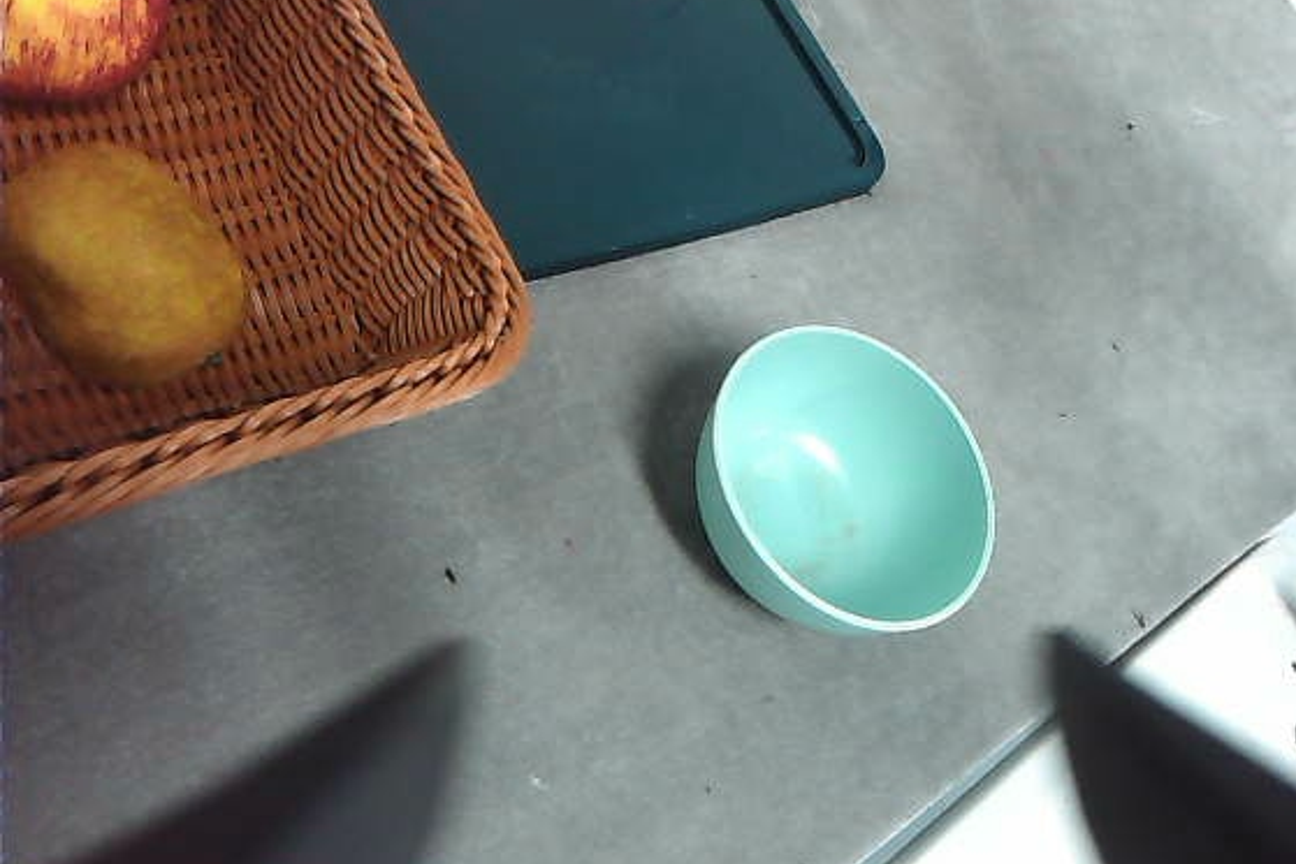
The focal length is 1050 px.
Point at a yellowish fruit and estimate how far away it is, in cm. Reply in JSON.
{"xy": [117, 272], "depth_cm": 28.5}
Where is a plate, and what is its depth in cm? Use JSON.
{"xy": [613, 84], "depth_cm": 48.0}
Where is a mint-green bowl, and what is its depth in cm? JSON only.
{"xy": [847, 478], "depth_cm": 44.6}
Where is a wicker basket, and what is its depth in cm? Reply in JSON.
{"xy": [346, 221], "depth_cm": 36.0}
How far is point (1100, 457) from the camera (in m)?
0.535
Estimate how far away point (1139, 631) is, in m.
0.493
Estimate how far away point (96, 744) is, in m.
0.281
